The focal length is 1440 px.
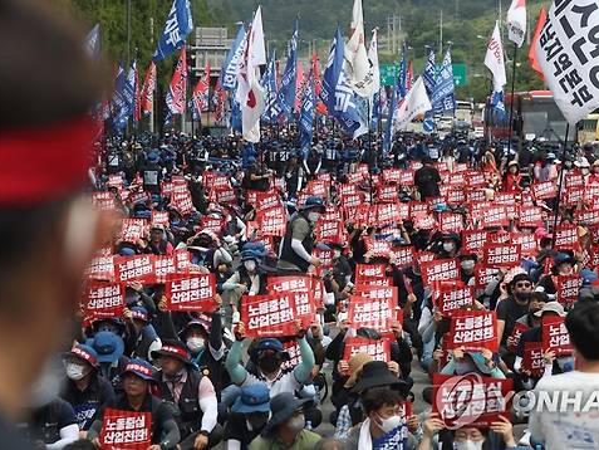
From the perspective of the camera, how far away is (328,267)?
50.1ft

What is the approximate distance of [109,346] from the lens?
922 centimetres

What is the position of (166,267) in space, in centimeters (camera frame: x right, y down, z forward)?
(-120, 38, 1304)

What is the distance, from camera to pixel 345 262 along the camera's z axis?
15.7 meters

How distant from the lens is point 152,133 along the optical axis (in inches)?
2457

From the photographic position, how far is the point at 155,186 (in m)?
28.3

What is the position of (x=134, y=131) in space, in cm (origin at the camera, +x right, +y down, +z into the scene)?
(-679, -386, 5959)

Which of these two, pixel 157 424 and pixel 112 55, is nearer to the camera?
pixel 112 55

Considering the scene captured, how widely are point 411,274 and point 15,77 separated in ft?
46.0

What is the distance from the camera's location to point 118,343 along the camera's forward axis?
927 centimetres

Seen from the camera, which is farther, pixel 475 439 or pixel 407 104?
pixel 407 104

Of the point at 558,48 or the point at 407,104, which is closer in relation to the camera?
the point at 558,48

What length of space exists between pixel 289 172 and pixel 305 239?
17.8 meters

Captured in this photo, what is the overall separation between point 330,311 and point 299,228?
1.42m

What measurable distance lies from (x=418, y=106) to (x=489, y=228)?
1443 centimetres

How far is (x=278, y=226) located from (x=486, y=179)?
907 centimetres

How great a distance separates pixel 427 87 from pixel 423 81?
2.20 meters

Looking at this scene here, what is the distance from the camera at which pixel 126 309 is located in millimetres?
10891

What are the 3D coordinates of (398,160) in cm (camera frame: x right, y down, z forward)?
(274, -179, 3974)

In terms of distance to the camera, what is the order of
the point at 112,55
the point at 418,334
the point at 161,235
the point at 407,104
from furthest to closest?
the point at 407,104
the point at 161,235
the point at 418,334
the point at 112,55

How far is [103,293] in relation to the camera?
10643 millimetres

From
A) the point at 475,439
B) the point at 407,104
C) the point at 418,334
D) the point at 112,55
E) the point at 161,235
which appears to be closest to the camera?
the point at 112,55

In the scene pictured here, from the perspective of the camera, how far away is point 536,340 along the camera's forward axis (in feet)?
31.1
